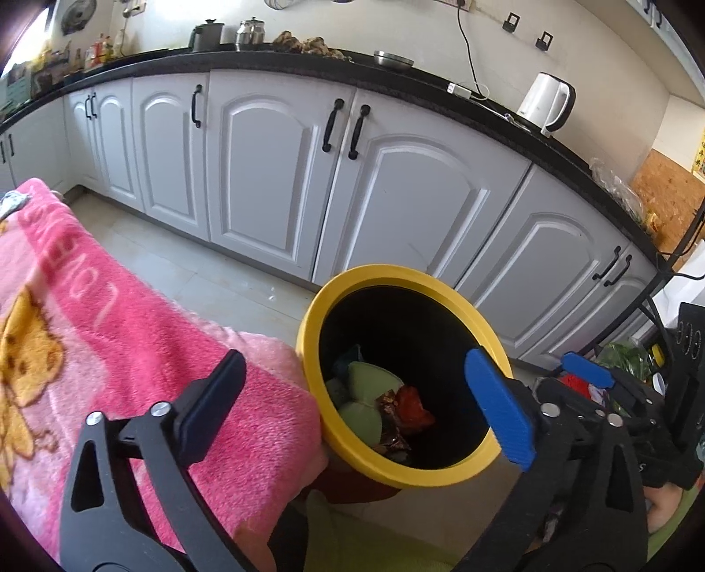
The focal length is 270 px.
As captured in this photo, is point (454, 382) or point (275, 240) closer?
point (454, 382)

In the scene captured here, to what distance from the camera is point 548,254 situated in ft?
1.810

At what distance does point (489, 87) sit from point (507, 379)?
1094mm

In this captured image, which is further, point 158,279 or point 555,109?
point 158,279

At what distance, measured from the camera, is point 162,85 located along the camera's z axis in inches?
19.42

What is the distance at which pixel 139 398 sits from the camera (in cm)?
13.3

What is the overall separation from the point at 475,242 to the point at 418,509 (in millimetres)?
658

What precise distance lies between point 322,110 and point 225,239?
55.6 centimetres

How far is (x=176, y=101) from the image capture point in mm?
527

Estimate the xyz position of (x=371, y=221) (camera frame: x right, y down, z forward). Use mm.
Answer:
(47, -145, 655)

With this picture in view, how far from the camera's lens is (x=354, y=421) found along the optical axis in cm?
34.7

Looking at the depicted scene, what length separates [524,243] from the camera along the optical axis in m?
0.559

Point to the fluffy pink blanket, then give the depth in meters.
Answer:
(132, 334), 0.159 meters

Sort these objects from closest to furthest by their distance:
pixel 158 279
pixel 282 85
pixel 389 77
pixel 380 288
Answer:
pixel 380 288 < pixel 389 77 < pixel 282 85 < pixel 158 279

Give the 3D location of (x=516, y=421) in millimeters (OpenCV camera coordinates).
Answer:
(52, 45, 65)

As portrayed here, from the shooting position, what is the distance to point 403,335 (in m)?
0.408

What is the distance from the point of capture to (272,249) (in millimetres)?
817

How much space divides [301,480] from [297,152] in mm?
622
